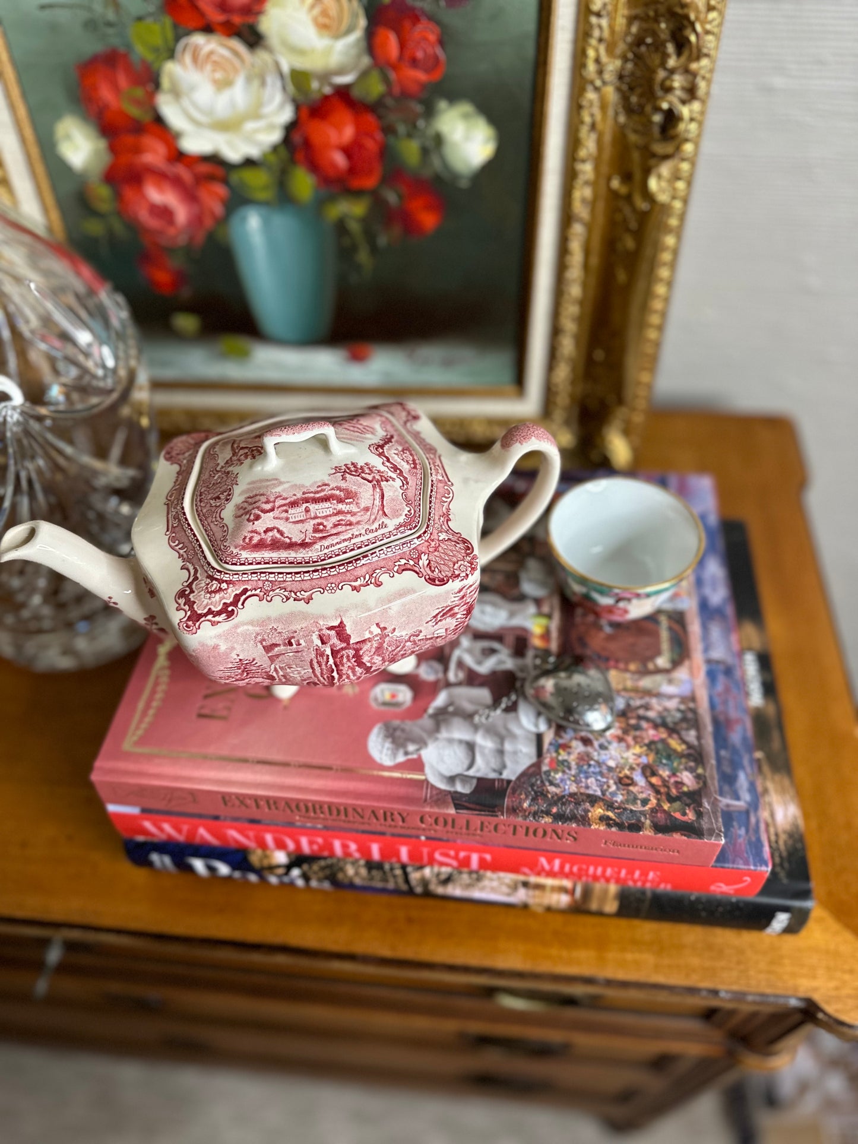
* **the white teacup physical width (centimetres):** 8.2
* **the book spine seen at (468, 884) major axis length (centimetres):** 33.1
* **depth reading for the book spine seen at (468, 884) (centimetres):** 53.7
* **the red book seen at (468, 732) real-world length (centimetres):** 30.5
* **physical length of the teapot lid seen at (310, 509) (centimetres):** 12.0
